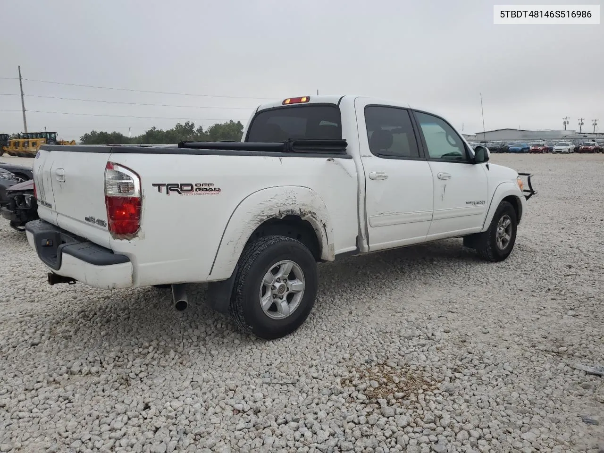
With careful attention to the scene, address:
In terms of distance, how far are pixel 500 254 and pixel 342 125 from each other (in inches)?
121

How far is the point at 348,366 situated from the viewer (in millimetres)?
3240

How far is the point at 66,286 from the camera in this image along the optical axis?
492cm

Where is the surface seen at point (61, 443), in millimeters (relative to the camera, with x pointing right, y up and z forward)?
(-1298, -1171, 2443)

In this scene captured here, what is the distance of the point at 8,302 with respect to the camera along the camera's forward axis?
4441mm

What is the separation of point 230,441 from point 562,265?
4.93 m

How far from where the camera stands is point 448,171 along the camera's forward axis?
499cm

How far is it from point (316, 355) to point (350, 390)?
0.52m

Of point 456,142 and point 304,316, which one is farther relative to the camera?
point 456,142

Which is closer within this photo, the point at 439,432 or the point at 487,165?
the point at 439,432

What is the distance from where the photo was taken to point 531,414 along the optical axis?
2674mm

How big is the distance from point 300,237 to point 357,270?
1.86 m

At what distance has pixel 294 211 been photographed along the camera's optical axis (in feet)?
11.5

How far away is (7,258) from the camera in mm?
6148

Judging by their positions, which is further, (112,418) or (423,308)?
(423,308)

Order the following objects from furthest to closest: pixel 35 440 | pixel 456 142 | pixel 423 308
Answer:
pixel 456 142
pixel 423 308
pixel 35 440

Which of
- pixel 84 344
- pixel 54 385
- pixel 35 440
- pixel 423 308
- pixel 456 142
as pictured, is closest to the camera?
pixel 35 440

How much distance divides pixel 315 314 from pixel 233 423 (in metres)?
1.64

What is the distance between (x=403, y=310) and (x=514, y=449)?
6.30 ft

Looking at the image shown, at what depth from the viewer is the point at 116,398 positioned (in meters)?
2.86

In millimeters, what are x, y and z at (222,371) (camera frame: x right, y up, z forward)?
(-557, -1023, 3189)

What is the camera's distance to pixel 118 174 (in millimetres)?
2719

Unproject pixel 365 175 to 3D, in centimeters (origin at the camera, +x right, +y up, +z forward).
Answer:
(56, 46, 403)
